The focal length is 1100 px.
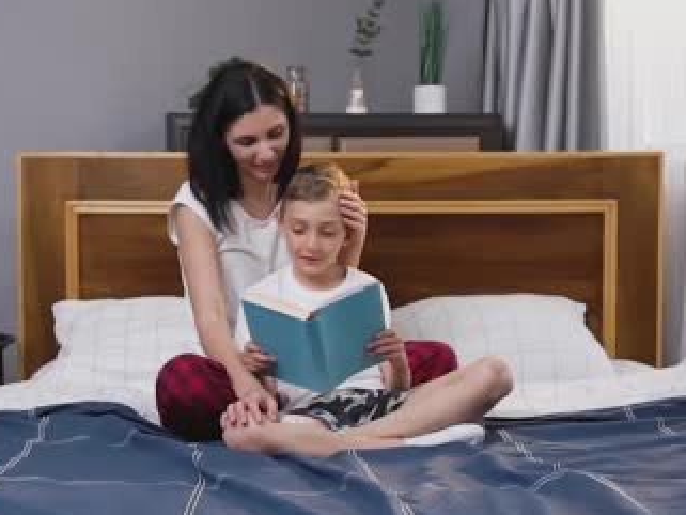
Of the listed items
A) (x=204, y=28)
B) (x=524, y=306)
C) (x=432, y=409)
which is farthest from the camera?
(x=204, y=28)

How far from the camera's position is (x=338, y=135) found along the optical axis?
9.50 feet

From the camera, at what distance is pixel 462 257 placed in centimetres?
255

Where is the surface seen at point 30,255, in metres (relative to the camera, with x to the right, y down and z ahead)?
(-0.72, -0.01, 2.50)

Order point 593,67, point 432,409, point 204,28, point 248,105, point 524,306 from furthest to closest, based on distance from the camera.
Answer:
point 204,28, point 593,67, point 524,306, point 248,105, point 432,409

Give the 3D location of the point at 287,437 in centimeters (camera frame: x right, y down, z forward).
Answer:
(-8, 25, 155)

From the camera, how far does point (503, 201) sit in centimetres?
255

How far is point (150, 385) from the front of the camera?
210cm

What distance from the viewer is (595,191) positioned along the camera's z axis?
8.42 ft

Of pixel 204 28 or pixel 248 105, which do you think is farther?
pixel 204 28

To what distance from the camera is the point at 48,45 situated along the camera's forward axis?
3.15 metres

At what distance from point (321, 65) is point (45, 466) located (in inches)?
88.2

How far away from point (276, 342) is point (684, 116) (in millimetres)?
1239

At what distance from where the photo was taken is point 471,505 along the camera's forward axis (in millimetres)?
1265

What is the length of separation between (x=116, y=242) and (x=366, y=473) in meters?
1.28

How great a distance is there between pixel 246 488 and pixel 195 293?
0.67 metres

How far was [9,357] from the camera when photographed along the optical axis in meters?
3.19

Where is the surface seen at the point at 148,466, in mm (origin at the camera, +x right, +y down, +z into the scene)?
(-269, 290, 1513)

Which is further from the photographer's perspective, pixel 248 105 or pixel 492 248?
pixel 492 248

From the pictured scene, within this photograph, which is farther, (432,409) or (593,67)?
(593,67)

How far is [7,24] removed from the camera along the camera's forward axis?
10.2 feet

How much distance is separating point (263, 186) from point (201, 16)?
4.57 ft

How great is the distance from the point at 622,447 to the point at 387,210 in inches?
40.6
